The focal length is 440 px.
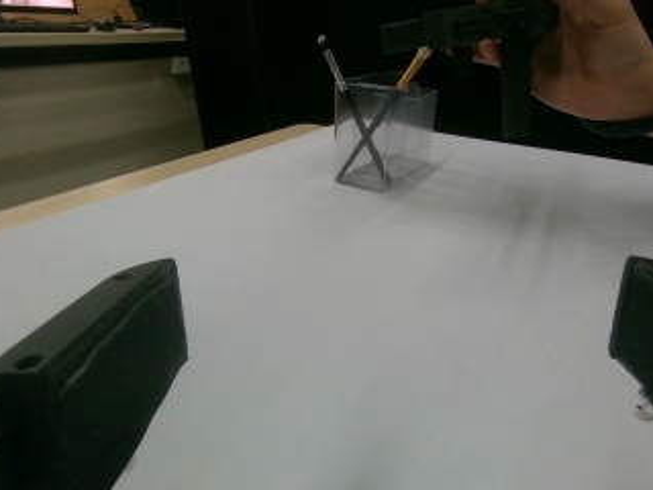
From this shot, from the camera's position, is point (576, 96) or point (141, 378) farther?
point (576, 96)

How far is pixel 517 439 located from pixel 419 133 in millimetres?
360

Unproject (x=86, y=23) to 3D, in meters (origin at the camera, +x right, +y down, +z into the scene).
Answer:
(-0.849, -0.786, 1.617)

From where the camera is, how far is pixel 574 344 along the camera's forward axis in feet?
0.806

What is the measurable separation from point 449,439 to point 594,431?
68 millimetres

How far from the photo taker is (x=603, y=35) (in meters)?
0.309

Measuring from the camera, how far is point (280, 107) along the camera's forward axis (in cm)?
148.4

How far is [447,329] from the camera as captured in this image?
0.256m

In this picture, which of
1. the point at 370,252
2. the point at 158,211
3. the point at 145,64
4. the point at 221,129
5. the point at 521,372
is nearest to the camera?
the point at 521,372

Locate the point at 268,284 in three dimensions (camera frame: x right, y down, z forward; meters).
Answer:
(-0.038, 0.026, 0.295)

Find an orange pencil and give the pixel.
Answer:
(413, 68)

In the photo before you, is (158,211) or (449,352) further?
(158,211)

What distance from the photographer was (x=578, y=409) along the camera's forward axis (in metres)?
0.204

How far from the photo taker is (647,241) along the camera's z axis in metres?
0.359

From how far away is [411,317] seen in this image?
26.6 cm

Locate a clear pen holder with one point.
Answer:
[384,133]

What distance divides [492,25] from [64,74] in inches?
60.82

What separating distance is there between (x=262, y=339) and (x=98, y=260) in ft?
0.488

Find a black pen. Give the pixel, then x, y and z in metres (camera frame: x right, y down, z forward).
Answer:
(349, 101), at (0.023, -0.137, 0.422)

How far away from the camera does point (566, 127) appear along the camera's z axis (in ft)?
2.651
